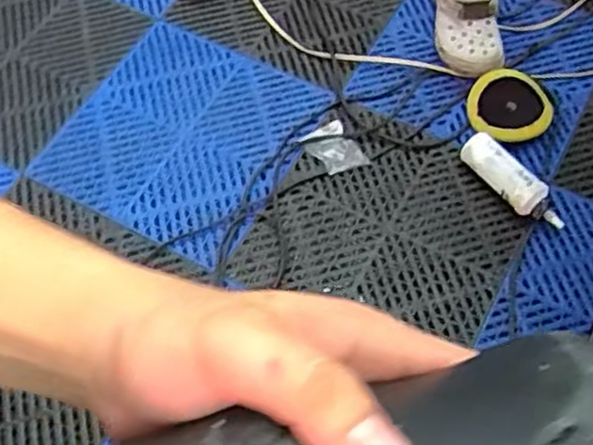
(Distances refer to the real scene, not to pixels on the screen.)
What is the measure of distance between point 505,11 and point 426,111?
0.309 metres

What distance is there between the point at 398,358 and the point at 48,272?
0.123 metres

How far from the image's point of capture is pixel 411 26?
1.365 m

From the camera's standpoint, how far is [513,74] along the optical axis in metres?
1.262

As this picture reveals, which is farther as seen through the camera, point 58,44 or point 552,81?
point 58,44

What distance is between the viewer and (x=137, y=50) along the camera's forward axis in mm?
1383

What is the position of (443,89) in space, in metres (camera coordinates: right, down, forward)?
(0.268, -0.241, 1.284)

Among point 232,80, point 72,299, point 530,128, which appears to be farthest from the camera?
point 232,80

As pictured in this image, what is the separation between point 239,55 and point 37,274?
1152mm

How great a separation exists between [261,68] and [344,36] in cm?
17.4

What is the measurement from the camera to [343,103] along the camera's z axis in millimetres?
1282

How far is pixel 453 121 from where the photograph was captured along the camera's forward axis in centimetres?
124.5

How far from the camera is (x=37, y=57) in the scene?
4.756ft

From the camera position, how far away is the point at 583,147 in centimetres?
121.5

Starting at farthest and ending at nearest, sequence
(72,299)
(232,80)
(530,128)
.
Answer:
(232,80) → (530,128) → (72,299)

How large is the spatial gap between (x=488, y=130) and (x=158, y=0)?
71.2cm

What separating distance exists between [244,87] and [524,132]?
51.3 centimetres

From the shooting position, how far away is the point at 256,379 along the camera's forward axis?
0.193 metres

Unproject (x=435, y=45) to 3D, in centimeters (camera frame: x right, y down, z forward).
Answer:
(26.3, -33.5, 133.8)

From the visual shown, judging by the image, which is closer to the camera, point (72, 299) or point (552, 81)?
point (72, 299)

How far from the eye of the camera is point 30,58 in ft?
4.760

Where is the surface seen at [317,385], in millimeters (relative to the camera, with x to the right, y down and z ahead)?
(6, 42, 187)

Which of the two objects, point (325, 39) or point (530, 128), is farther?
point (325, 39)
